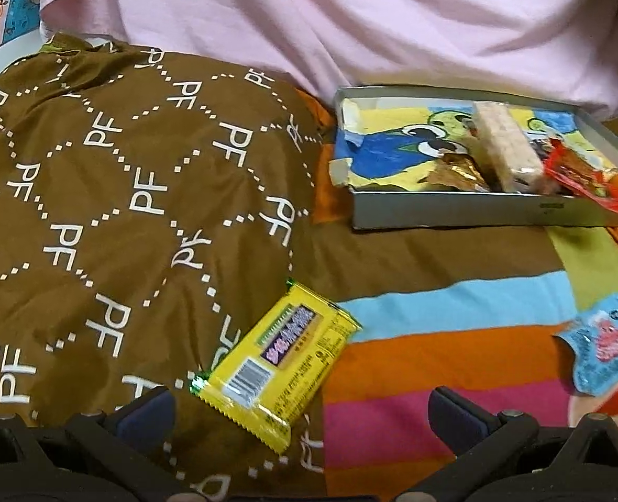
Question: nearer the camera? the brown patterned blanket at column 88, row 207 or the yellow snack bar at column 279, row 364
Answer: the yellow snack bar

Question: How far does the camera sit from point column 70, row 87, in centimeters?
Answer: around 27.4 centimeters

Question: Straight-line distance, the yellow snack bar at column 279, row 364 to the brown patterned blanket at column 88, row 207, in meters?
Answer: around 0.167 meters

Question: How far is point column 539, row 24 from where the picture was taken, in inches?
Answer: around 15.8 inches

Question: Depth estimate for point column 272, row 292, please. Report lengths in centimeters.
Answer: around 24.2 centimeters

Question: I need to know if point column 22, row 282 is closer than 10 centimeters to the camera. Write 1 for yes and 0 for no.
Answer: 0

